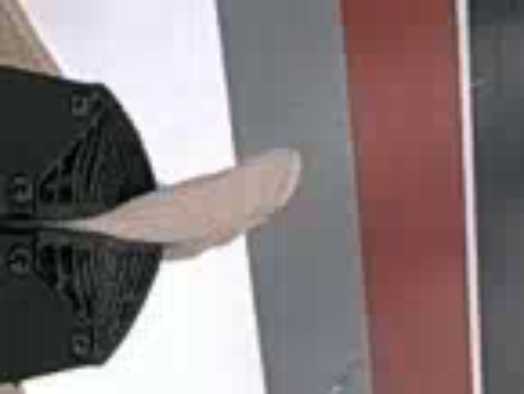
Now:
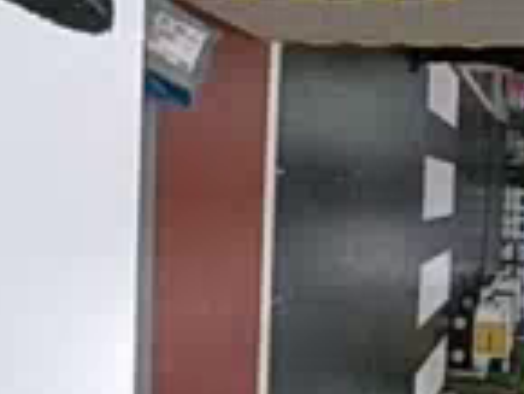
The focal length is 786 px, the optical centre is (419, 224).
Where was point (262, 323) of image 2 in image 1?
[462, 110]
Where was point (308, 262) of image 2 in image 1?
[509, 49]
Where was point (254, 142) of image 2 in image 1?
out of view
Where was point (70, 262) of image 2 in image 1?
out of view
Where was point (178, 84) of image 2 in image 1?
out of view
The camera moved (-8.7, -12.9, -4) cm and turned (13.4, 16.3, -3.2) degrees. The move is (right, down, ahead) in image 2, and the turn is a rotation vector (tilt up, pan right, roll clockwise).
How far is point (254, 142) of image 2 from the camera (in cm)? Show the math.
Match in image 1: out of view, so can't triangulate
Estimated depth ≈ 294.9 cm
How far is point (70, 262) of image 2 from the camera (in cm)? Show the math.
Match in image 1: out of view, so can't triangulate
Estimated depth ≈ 45.1 cm
